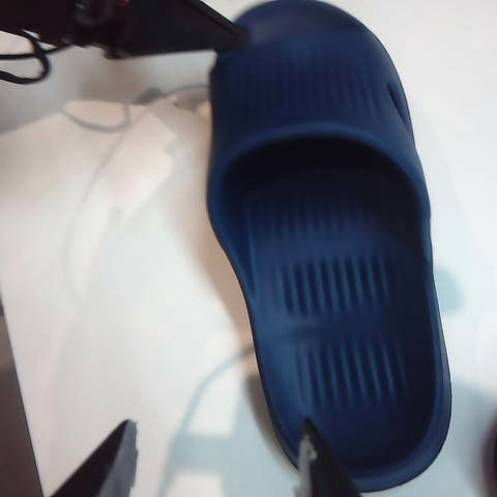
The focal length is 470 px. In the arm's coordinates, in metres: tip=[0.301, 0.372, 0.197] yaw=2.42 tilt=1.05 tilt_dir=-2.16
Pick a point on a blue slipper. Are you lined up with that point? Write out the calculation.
Blue slipper: pixel (320, 202)
Where the gripper would land, going straight down: (315, 471)
Gap right in the picture ≈ 0.011 m
Gap up in the picture ≈ 0.131 m
Picture right, in the arm's axes = (cos(yaw), sin(yaw)) = (cos(2.42), sin(2.42)) = (-0.751, 0.661)
Picture up, in the arm's axes = (-sin(yaw), cos(yaw)) = (-0.661, -0.751)
Move = gap right × picture right + gap up × picture up = 0.011 × (-0.751, 0.661) + 0.131 × (-0.661, -0.751) = (-0.095, -0.091) m
New position = tip + move = (0.301, 0.372) + (-0.095, -0.091) = (0.206, 0.281) m
Distance to move = √((-0.095)² + (-0.091)²) = 0.132 m
Lined up (within 0.02 m)? 0.132 ≥ 0.02, so no
